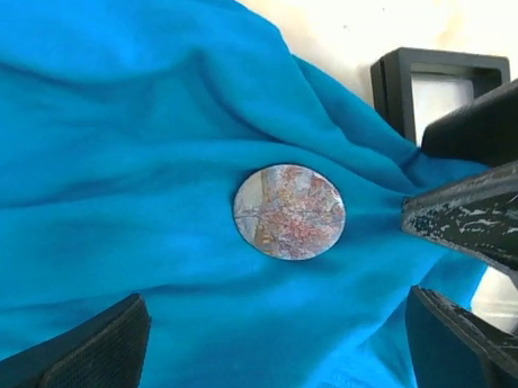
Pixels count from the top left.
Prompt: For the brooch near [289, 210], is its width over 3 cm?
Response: yes

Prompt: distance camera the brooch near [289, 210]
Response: 18.8 cm or so.

